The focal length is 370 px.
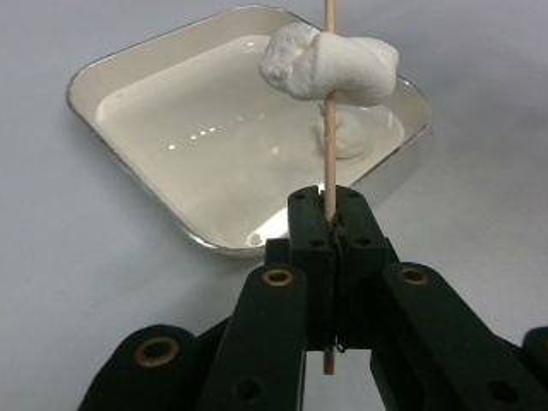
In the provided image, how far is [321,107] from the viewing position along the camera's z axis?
0.214m

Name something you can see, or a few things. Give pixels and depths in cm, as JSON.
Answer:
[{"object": "white tray", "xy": [139, 81], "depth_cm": 22.2}]

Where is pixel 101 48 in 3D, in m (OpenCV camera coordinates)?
(-0.112, -0.102, 0.245)

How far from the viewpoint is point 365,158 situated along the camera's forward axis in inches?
7.73

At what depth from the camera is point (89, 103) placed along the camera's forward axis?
203 millimetres

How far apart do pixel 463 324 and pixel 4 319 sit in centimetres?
15.8

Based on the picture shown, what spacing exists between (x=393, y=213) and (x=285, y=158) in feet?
0.200

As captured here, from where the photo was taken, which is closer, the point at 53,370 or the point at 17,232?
the point at 53,370

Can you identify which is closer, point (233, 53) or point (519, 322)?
point (519, 322)

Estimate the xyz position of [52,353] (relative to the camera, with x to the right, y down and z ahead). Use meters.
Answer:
(-0.080, 0.053, 0.136)

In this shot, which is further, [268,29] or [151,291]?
[268,29]

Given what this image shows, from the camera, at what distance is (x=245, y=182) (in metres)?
0.184

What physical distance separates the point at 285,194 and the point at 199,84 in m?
0.096

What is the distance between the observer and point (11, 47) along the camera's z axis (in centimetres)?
24.2

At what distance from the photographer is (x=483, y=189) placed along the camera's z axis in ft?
0.622

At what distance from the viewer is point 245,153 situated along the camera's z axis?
0.195 meters

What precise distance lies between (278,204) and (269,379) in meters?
0.130

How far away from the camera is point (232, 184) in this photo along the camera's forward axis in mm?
183
